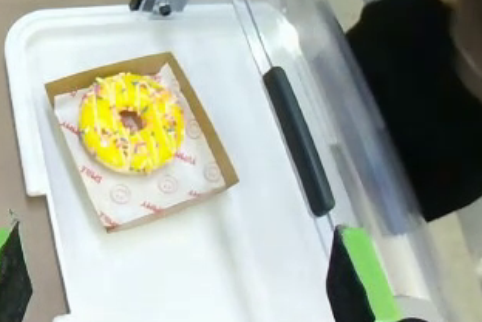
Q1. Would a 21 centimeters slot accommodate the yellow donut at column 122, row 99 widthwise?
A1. Yes.

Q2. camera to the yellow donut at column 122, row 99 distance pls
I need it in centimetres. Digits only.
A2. 48.9

